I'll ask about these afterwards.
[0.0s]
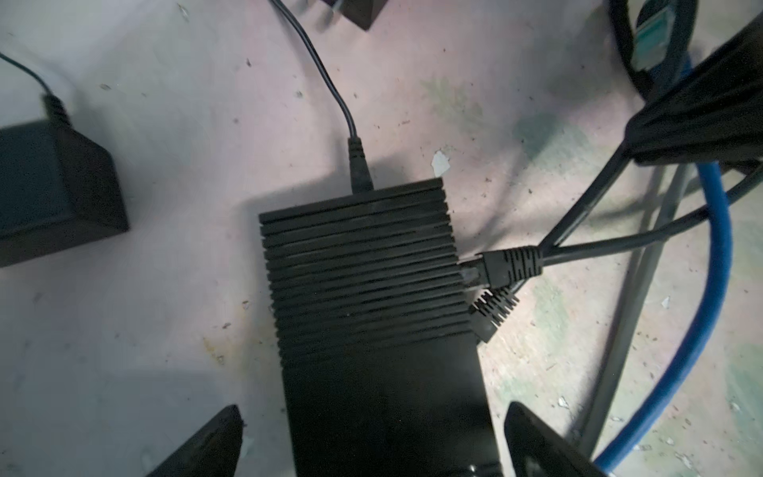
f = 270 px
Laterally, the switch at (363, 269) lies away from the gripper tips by 2 mm to the left.
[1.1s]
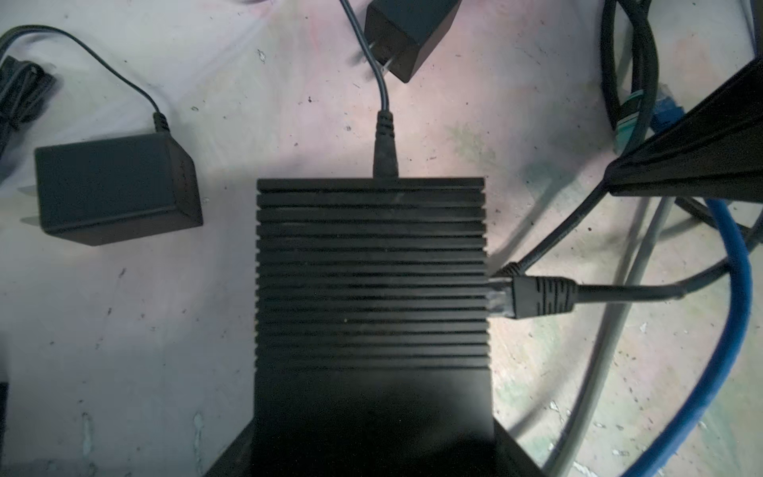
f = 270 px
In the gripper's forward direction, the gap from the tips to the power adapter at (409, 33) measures 113 mm.
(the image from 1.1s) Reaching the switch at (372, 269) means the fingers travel 1 mm to the right, 51 mm up and 6 mm forward.
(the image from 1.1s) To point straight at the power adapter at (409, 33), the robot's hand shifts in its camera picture up.
